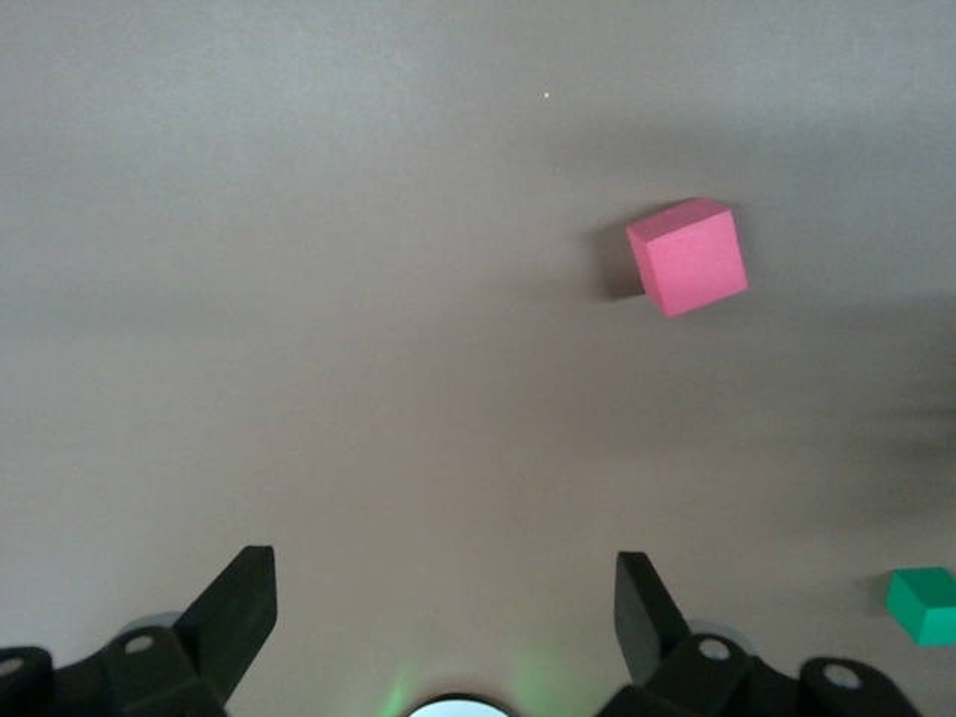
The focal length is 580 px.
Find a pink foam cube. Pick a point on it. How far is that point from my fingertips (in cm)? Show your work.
Where the fingertips would meet: pixel (446, 583), depth ≈ 16.4 cm
Pink foam cube: pixel (684, 247), depth ≈ 39.7 cm
Ahead = object depth - fingertip depth = 39.7 - 16.4 = 23.3 cm
Right of the fingertips ≈ 14.9 cm
Down from the fingertips ≈ -14.3 cm
Total distance = sqrt(ahead^2 + right^2 + down^2) = sqrt(23.3^2 + 14.9^2 + (-14.3)^2) = 31.1 cm
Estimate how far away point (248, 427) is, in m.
0.530
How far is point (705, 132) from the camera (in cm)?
42.1
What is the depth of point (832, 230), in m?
0.448
